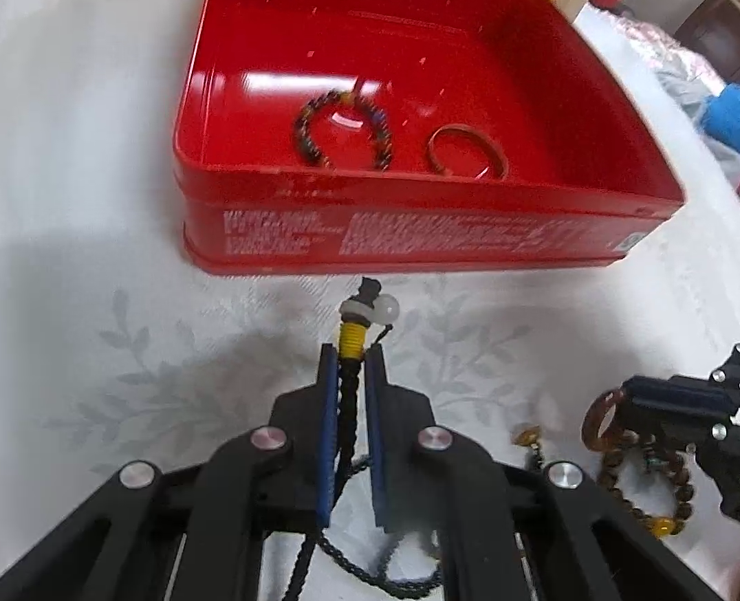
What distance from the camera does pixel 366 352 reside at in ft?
0.40

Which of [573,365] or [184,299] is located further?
[573,365]

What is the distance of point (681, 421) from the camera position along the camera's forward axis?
0.14 meters

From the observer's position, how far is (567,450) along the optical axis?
17.9cm

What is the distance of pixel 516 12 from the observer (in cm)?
27.6

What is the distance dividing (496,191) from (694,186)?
13.67 inches

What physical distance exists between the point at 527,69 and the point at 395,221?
23.5 centimetres

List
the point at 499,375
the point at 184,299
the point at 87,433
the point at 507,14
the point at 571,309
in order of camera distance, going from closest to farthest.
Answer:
the point at 87,433 < the point at 184,299 < the point at 499,375 < the point at 571,309 < the point at 507,14

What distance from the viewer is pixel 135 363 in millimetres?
145

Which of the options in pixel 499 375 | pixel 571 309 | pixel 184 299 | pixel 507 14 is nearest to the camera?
pixel 184 299

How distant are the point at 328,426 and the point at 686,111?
959 mm

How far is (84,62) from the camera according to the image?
192 millimetres

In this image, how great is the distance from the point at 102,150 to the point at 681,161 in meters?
0.50

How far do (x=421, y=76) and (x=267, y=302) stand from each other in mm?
195

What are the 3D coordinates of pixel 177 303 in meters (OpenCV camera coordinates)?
(-0.078, 0.003, 0.159)

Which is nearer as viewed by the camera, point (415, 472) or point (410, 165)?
point (415, 472)

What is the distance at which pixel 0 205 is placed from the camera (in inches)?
5.78

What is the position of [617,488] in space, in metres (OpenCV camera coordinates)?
(0.129, 0.101, 0.177)

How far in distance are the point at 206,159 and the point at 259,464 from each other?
161 millimetres

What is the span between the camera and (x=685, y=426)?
0.13 m

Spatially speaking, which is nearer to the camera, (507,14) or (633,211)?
(633,211)

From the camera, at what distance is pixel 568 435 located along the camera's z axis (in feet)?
0.60

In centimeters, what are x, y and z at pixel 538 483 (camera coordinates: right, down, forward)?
(3.4, 3.7, 7.5)
